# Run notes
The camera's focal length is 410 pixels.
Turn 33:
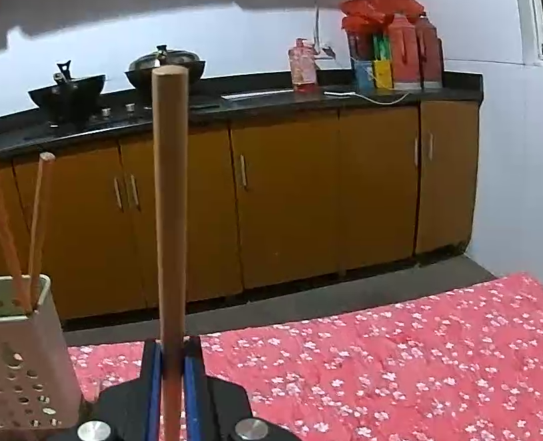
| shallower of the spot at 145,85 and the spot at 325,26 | the spot at 145,85 |
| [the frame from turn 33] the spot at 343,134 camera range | 4.9 ft |
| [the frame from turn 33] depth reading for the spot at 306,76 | 6.1 ft |
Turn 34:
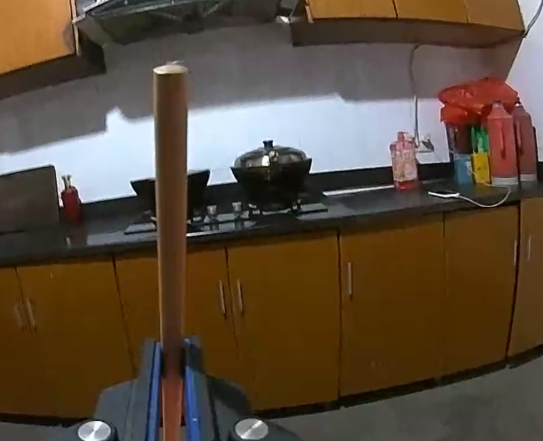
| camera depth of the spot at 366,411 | 4.8 ft |
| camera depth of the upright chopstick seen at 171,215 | 0.3 ft |
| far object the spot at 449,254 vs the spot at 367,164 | the spot at 367,164 |
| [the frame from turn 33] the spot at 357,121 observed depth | 4.9 ft |
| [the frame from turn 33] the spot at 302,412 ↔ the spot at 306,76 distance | 5.7 ft |
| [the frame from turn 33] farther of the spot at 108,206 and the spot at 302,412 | the spot at 108,206 |
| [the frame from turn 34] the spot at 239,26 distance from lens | 5.8 ft |
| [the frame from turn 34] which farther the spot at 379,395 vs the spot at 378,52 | the spot at 378,52 |
